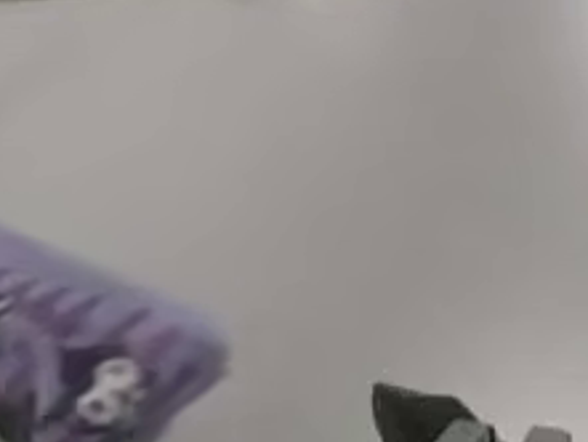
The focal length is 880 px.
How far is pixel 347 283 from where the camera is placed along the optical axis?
1.156 ft

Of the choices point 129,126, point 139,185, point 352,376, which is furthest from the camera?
point 129,126

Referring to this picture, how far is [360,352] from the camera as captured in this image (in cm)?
31.8

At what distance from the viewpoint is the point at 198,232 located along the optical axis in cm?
40.0

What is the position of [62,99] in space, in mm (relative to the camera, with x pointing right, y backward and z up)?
(-148, -556, 76)

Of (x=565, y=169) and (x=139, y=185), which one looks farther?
(x=139, y=185)

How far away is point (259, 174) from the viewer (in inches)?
17.14

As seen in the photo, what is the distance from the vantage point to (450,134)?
1.433ft

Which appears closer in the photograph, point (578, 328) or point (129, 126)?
point (578, 328)

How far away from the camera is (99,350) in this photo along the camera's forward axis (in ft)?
0.972

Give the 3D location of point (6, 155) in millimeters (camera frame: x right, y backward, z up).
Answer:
(-167, -502, 37)

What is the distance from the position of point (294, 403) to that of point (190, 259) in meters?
0.105

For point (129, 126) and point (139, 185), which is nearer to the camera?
point (139, 185)

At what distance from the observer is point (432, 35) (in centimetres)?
53.8

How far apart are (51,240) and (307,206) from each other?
0.123m

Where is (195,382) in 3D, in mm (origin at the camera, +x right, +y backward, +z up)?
(-34, -298, -55)

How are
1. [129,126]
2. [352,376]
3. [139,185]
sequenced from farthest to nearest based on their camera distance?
1. [129,126]
2. [139,185]
3. [352,376]

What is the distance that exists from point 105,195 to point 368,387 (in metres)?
0.198

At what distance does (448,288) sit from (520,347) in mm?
41

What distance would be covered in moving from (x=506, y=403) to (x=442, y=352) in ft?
0.106

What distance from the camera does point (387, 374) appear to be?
1.007 ft

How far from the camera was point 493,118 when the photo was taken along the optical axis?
44.2cm

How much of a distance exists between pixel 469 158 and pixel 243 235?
11.2 centimetres
